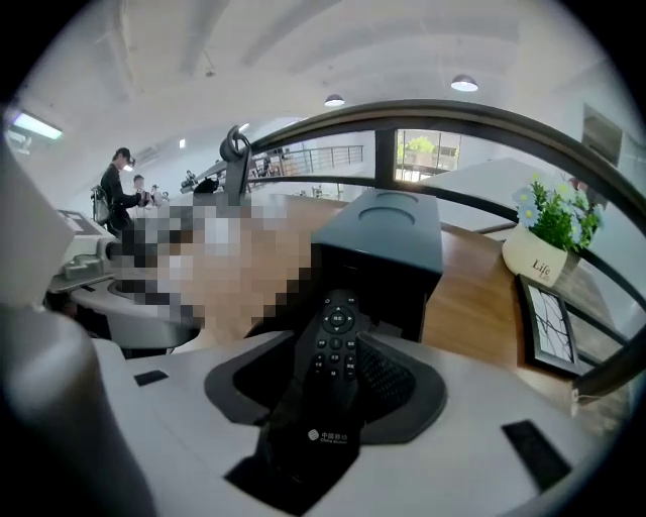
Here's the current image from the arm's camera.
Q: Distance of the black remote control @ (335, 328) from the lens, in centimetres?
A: 13.7 cm
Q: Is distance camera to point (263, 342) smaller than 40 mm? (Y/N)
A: N
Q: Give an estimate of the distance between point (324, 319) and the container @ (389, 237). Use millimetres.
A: 112 mm
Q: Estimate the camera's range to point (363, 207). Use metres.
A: 0.239 m
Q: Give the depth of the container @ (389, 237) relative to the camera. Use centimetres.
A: 16.4 cm
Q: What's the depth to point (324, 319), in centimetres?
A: 14.3 cm
